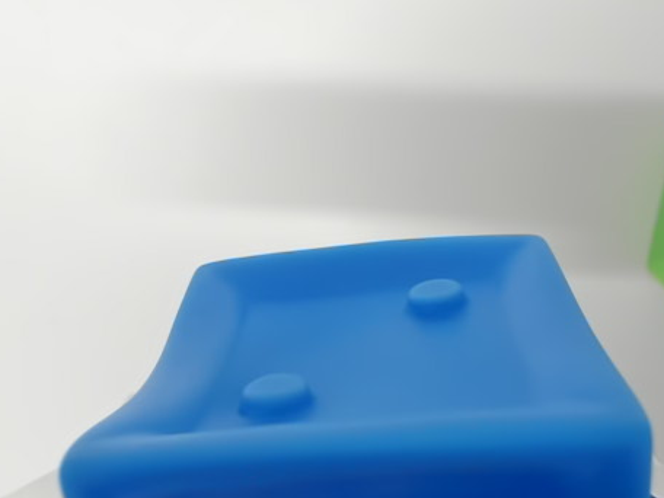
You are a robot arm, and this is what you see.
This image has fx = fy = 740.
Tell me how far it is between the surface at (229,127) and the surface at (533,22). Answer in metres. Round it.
The surface at (229,127) and the surface at (533,22) are 0.10 metres apart.

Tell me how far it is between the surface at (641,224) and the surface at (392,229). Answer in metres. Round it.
The surface at (641,224) and the surface at (392,229) are 0.08 metres apart.

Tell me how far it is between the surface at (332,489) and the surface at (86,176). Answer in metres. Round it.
The surface at (332,489) and the surface at (86,176) are 0.19 metres apart.

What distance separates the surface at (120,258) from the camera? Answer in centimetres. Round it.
The z-distance from the camera to the surface at (120,258) is 25 centimetres.

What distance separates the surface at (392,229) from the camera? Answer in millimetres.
The distance between the lens and the surface at (392,229) is 242 millimetres.

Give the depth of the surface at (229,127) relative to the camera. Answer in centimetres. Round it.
The distance from the camera to the surface at (229,127) is 24 centimetres.

